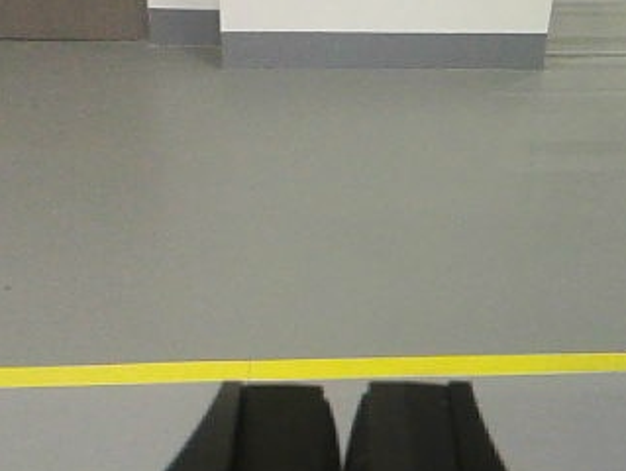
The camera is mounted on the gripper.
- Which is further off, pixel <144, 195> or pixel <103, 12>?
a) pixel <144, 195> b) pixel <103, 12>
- b
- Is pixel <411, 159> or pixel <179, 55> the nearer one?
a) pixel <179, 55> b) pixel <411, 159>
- b
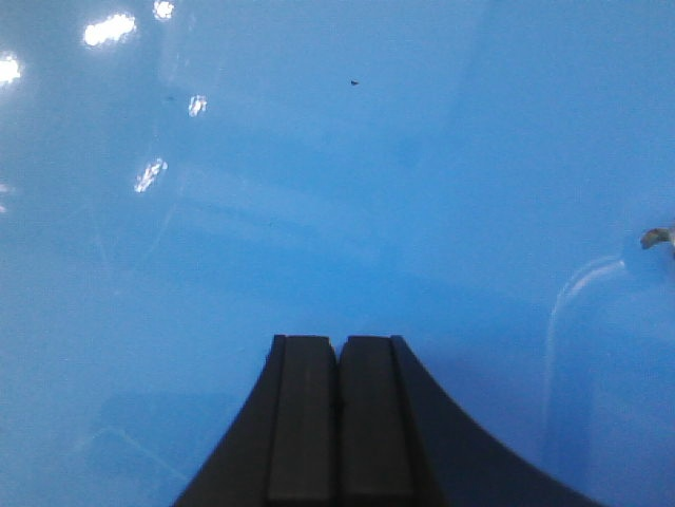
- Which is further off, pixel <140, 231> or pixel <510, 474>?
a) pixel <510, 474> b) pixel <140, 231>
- b
